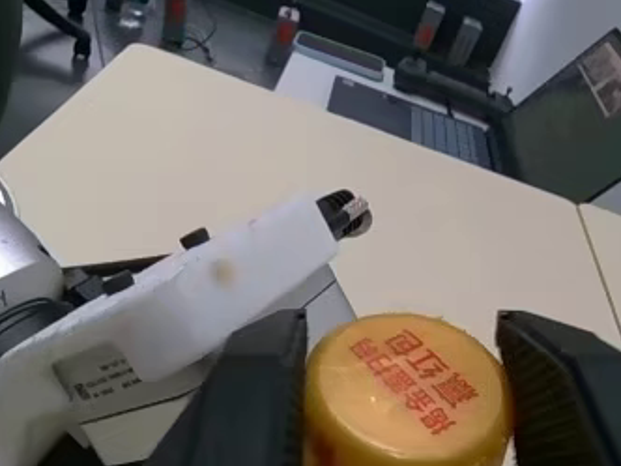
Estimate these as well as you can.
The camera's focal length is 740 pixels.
From the yellow cap at pixel (408, 418) to the spot at pixel (614, 364) it is 0.024 metres.
In camera coordinates, the yellow cap at pixel (408, 418) has a depth of 0.085 metres.
As far as I can tell, the spot at pixel (257, 349) is 0.081 metres from the camera.
The camera sees the spot at pixel (375, 451) at a depth of 0.080 metres.
